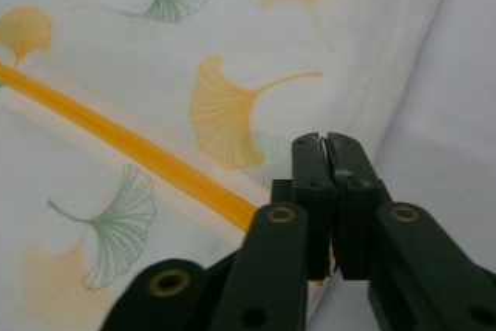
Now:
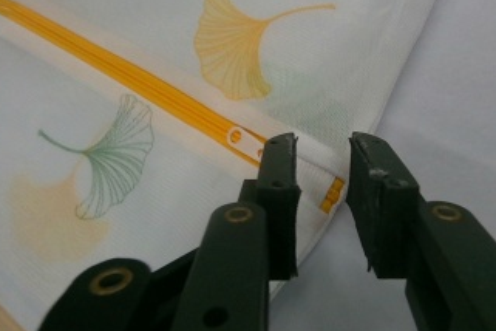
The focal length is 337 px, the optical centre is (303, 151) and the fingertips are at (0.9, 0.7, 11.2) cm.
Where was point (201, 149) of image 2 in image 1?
[200, 218]
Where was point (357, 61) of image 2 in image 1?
[344, 128]
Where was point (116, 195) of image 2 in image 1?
[121, 265]
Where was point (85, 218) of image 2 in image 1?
[92, 289]
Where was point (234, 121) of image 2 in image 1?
[230, 190]
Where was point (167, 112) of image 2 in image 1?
[167, 182]
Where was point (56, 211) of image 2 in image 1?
[65, 281]
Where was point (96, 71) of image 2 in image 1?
[100, 142]
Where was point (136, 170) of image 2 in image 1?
[140, 241]
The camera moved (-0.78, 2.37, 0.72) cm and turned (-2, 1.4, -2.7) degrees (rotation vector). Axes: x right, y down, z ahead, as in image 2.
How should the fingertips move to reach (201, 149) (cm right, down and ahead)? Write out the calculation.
Match in image 1: (200, 218)
Lens distortion: small
Corrected for the turn = (200, 218) rotated by (2, -1.4, 2.7) degrees = (189, 201)
Parallax in y = 201 - 149 = 52 px
Pixels from centre = 201 - 151 = 50 px
Depth = (focal length · move down - pixels from centre · move ahead) / parallax = (337 · 2.37 - 50 · 0.72) / 52 = (798.69 - 36) / 52 = 762.69 / 52 = 14.7 cm
Right of the camera = (x - centre x) · depth / focal length = (201 - 303) · 14.7 / 337 = -4.4 cm
Down from the camera = (y - centre y) · depth / focal length = (149 - 151) · 14.7 / 337 = -0.1 cm
Offset = (right, down, depth) - fingertips = (-4.4, -0.1, 14.7) - (0.9, 0.7, 11.2) = (-5.3, -0.8, 3.5) cm
Between the fingers? no
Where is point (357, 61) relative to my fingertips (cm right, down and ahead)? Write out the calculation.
Match in image 1: (344, 128)
Lens distortion: small
Corrected for the turn = (344, 128) rotated by (2, -1.4, 2.7) degrees = (337, 118)
Parallax in y = 118 - 61 = 57 px
Pixels from centre = 118 - 151 = -33 px
Depth = (focal length · move down - pixels from centre · move ahead) / parallax = (337 · 2.37 - (-33) · 0.72) / 57 = (798.69 - (-23.76)) / 57 = 822.45 / 57 = 14.4 cm
Right of the camera = (x - centre x) · depth / focal length = (357 - 303) · 14.4 / 337 = 2.3 cm
Down from the camera = (y - centre y) · depth / focal length = (61 - 151) · 14.4 / 337 = -3.8 cm
Offset = (right, down, depth) - fingertips = (2.3, -3.8, 14.4) - (0.9, 0.7, 11.2) = (1.4, -4.5, 3.2) cm
Between the fingers? no
